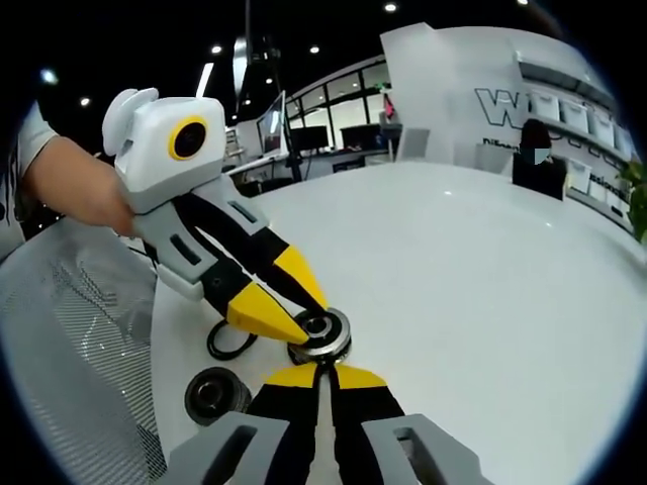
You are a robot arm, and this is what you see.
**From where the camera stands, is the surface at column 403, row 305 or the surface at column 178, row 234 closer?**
surface at column 178, row 234

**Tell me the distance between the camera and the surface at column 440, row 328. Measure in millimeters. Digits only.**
135

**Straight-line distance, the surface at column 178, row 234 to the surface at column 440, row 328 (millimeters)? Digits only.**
186

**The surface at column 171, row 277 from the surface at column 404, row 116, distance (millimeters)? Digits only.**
2751

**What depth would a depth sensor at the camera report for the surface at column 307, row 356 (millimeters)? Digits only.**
118

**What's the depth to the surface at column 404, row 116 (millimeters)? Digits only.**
2011

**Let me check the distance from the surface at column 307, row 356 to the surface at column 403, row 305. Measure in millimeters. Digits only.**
89

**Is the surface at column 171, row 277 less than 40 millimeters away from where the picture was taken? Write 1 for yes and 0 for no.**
0

